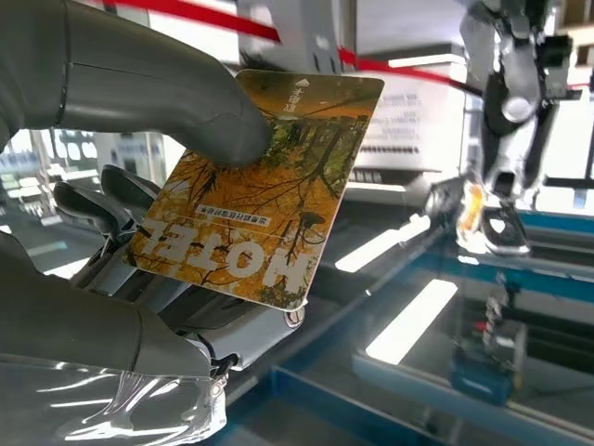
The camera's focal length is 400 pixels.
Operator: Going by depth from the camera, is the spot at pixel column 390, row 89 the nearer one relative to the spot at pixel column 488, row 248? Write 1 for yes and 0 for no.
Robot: 0
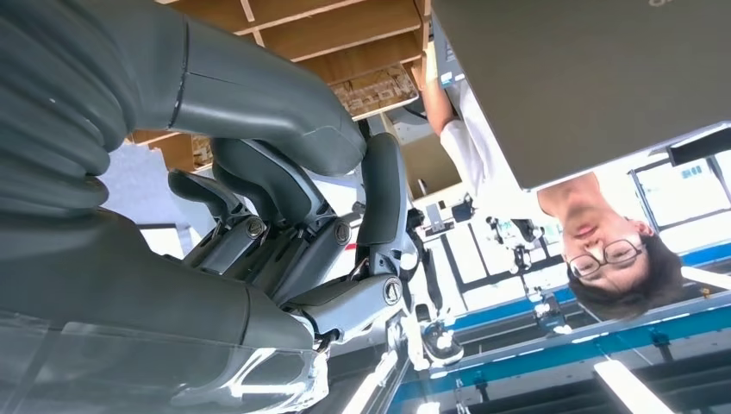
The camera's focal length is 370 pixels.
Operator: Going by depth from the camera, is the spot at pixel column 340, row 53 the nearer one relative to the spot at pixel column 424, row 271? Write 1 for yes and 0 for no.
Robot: 1
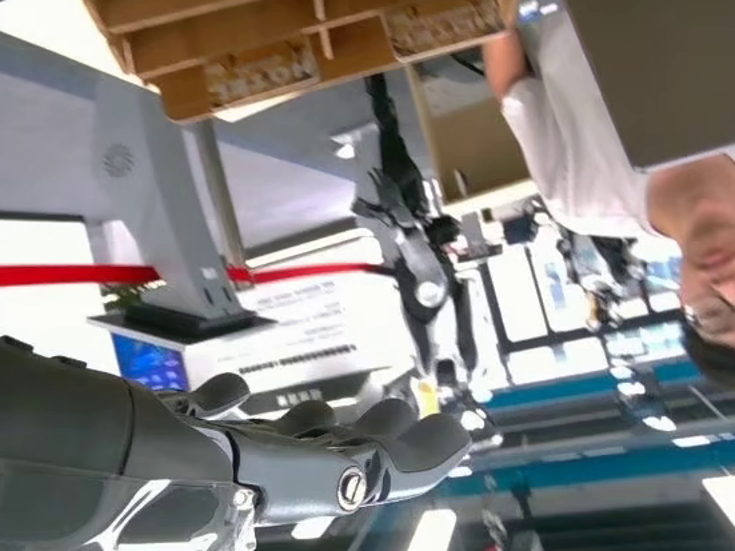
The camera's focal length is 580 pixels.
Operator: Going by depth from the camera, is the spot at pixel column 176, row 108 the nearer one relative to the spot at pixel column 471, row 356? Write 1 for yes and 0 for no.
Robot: 1
